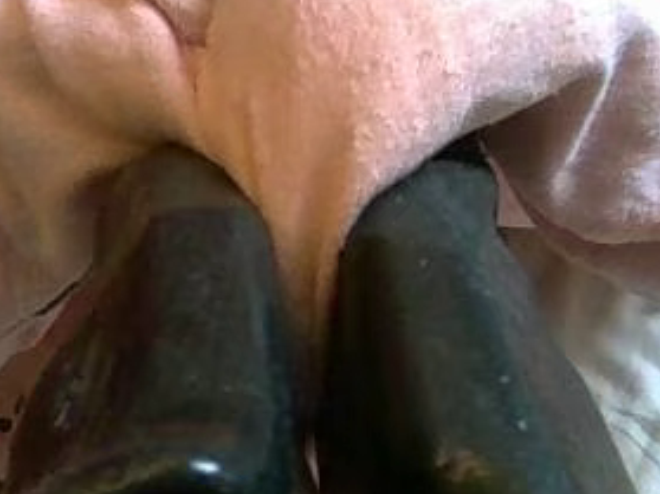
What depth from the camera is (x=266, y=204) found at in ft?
0.240

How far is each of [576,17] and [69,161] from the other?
0.154 ft

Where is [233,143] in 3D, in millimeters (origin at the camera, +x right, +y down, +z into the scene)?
(-8, -8, 76)

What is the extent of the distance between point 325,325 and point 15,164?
1.53 inches

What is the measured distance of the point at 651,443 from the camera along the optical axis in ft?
1.003

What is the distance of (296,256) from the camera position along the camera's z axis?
0.072 meters

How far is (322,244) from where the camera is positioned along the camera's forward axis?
0.071 metres

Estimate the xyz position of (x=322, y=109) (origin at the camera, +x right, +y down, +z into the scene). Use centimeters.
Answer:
(-0.1, -1.0, 7.2)

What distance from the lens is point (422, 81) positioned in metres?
0.073

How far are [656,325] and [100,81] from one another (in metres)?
0.271

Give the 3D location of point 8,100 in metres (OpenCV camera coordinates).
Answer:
(-0.031, -0.014, 0.088)

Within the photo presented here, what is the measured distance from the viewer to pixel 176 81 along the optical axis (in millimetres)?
80

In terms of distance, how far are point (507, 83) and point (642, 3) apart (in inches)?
1.11

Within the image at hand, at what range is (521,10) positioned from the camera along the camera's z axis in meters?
0.079

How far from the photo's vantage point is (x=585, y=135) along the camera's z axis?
96 millimetres

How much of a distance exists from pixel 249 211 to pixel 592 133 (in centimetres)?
4.4

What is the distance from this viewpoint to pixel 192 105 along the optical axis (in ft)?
0.261
